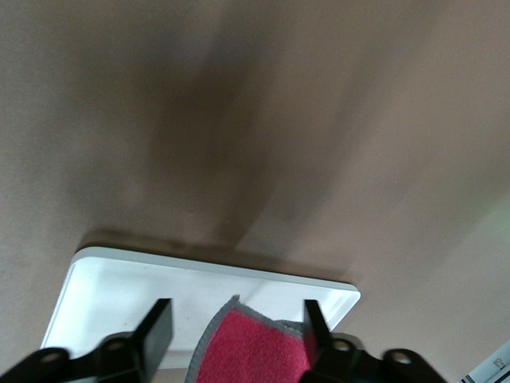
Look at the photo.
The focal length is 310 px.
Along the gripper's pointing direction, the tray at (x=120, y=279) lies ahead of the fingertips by 0.8 in.
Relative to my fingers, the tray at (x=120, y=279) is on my left.
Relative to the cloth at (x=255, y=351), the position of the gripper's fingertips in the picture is higher.
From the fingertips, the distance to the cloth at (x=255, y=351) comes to 1.0 in.
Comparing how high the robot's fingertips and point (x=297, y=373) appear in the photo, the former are higher.
